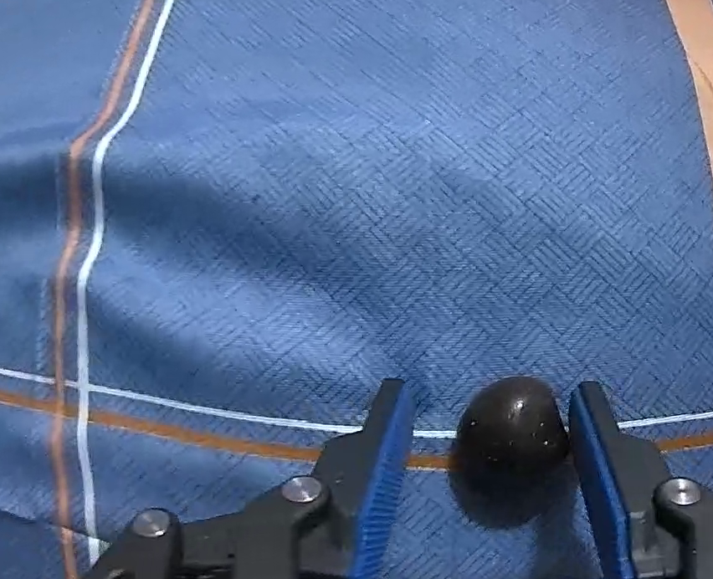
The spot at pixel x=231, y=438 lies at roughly 0.128 metres from the camera.
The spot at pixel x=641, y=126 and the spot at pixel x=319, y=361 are 0.120 metres apart.
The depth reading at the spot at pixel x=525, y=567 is 0.116 metres.
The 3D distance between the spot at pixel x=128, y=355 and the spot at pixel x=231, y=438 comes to 0.037 metres.
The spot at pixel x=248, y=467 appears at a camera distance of 0.127 metres.
